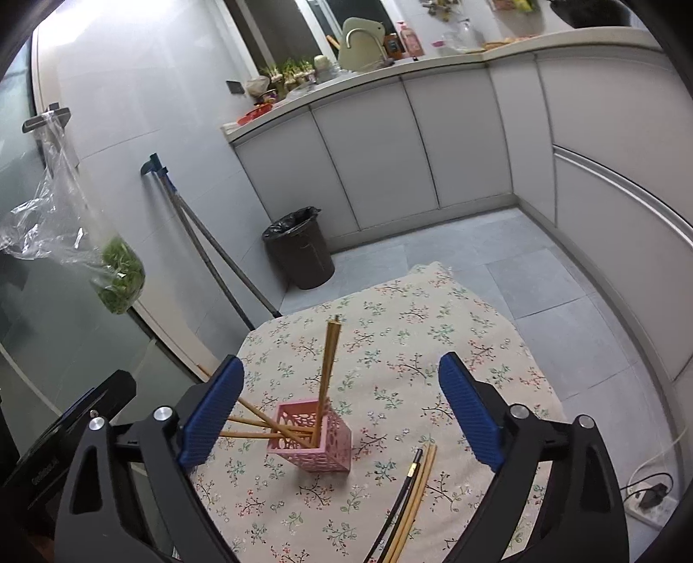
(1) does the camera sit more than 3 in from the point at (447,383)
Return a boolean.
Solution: true
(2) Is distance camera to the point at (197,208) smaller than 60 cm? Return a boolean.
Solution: false
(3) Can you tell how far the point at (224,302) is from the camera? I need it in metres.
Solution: 0.853 m
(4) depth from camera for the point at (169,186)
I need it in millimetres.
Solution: 569 mm
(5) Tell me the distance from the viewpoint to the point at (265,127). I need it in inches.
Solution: 39.9 in
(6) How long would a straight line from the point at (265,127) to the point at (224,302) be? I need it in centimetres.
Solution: 78.5 cm
